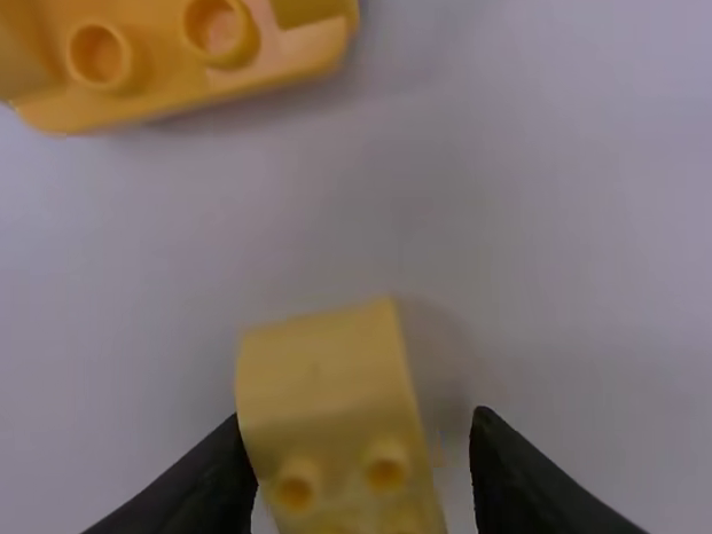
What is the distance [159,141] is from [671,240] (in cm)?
10.1

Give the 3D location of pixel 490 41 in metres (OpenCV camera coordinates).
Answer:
(0.024, -0.040, 0.079)

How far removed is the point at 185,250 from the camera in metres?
0.091

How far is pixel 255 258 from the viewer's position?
3.59 inches

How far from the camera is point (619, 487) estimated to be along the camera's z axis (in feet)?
0.336

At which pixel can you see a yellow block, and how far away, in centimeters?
[323,386], 7.8 centimeters

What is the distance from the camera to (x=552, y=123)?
8.2cm

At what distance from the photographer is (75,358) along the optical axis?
0.324ft

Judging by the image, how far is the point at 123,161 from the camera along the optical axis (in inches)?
3.43

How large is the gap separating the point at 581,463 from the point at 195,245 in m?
0.098

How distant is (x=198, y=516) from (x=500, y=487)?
0.157ft

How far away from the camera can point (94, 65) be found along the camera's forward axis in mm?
62

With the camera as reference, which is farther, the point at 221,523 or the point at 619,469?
the point at 619,469

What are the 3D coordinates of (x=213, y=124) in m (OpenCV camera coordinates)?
(-0.027, -0.027, 0.085)

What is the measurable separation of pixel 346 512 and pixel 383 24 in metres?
0.088

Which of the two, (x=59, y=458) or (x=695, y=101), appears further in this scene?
(x=59, y=458)

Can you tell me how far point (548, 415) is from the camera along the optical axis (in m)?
0.098
